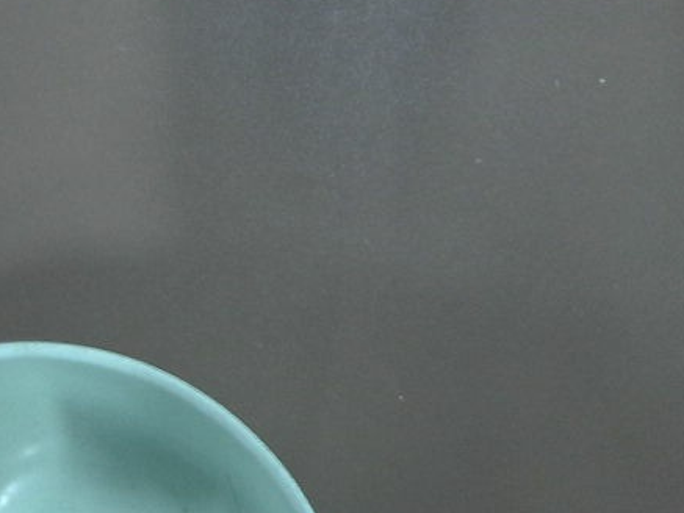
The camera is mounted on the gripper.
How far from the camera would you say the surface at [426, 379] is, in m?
Around 0.204 metres
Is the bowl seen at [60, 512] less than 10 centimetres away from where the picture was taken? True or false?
False
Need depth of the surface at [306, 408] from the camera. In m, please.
Around 0.201 metres
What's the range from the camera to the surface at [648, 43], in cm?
Around 21.8 centimetres
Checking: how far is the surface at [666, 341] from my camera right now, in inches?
Around 8.2 inches
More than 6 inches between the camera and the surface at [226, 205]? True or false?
True
